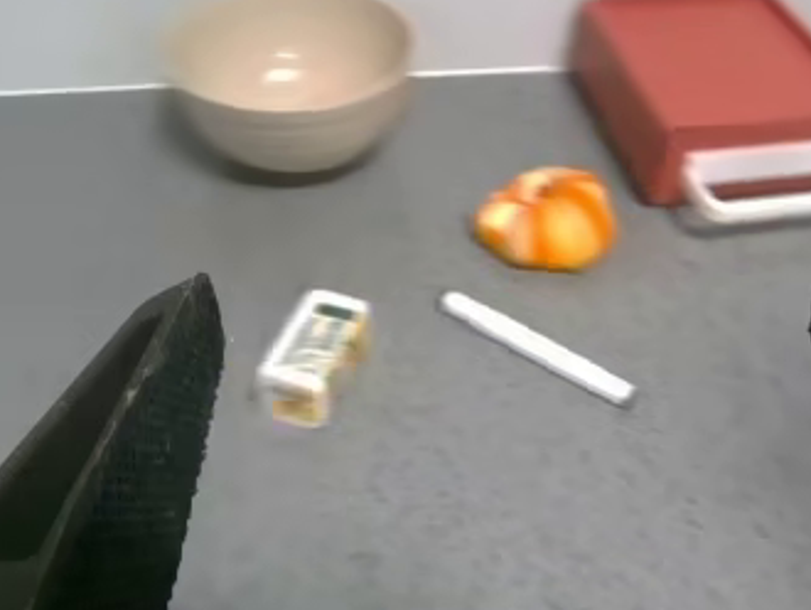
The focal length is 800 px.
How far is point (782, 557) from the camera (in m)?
0.459
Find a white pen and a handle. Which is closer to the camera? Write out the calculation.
White pen: pixel (487, 320), depth ≈ 54.9 cm
Handle: pixel (799, 158), depth ≈ 63.9 cm
Depths: 54.9 < 63.9
Closer: white pen
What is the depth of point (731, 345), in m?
0.564
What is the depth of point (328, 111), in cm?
56.8
